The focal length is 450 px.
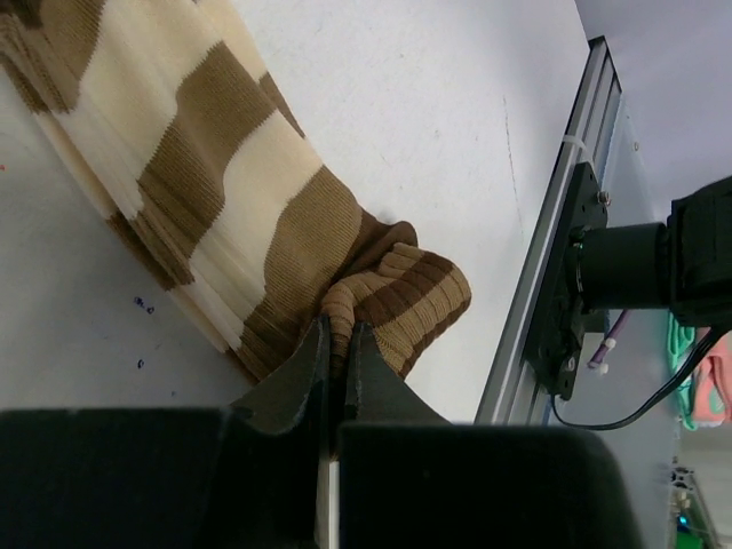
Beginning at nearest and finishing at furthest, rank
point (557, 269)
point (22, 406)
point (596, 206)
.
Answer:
point (22, 406), point (557, 269), point (596, 206)

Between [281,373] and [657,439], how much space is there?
0.63 meters

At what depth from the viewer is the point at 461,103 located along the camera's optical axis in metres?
0.26

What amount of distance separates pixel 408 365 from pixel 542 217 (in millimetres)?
232

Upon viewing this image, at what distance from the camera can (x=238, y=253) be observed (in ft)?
0.45

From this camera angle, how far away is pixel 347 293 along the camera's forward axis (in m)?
0.15

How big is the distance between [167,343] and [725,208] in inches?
12.08

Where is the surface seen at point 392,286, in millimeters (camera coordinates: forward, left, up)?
(158, -10, -3)

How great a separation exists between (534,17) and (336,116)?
0.854 ft

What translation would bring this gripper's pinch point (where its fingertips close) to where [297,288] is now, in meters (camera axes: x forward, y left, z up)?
(0.003, 0.017, 0.014)

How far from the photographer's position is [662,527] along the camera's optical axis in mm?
543

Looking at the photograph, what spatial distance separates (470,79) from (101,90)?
0.21 metres

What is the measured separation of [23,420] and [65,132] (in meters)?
0.10

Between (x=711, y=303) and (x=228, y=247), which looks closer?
(x=228, y=247)

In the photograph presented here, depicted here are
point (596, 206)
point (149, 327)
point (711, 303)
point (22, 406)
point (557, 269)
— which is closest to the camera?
point (22, 406)

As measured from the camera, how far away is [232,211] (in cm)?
13.8

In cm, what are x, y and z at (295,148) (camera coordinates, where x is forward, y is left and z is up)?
(15.4, 2.4, 4.5)

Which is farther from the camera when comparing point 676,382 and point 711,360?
point 711,360

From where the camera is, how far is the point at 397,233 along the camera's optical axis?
18.2cm

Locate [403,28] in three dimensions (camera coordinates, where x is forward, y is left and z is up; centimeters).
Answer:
(22.1, -1.9, 12.4)

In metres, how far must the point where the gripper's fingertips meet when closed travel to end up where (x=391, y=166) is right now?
0.09

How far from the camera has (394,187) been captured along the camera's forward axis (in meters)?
0.21

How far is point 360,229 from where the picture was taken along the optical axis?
174 millimetres

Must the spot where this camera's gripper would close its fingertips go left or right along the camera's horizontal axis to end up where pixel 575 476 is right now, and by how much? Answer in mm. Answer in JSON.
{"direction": "right", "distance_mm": 21}

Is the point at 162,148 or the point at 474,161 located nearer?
the point at 162,148

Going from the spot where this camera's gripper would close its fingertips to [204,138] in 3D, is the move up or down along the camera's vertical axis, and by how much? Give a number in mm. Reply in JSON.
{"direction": "up", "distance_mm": 59}

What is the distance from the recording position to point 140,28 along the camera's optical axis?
4.74 inches
